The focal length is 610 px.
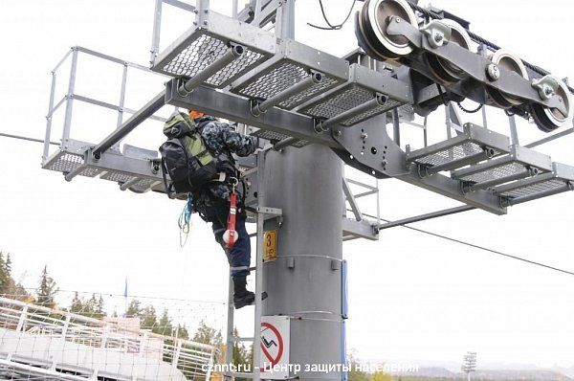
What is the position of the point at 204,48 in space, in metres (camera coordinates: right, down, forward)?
(-0.62, -1.07, 4.55)

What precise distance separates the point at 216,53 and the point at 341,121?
158 centimetres

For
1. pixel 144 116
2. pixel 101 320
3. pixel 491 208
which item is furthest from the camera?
pixel 101 320

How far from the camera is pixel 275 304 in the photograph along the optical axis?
6.55 meters

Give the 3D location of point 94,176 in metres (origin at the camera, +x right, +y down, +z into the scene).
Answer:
(-2.56, -0.18, 8.05)

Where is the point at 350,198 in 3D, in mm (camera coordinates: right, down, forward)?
(955, 122, 9109)

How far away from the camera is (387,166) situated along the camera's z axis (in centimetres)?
652

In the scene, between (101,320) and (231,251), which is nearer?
(231,251)

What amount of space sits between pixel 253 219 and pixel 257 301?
85.5 inches

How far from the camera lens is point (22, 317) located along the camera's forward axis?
1120cm

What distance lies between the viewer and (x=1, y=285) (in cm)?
5084

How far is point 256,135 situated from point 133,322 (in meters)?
8.74

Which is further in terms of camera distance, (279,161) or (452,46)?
(279,161)

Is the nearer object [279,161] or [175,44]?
[175,44]

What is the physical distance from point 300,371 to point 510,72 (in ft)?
11.8

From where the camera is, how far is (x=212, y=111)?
5.30 m

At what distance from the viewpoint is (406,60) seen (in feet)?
16.7

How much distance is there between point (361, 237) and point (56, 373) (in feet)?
20.1

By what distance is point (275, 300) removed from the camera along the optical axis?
6562 mm

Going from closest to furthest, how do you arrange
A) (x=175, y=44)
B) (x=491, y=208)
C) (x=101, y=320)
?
(x=175, y=44) < (x=491, y=208) < (x=101, y=320)

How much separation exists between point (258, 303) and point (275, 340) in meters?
0.62

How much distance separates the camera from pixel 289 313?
6.42 meters

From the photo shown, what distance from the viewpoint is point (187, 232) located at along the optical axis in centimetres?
683
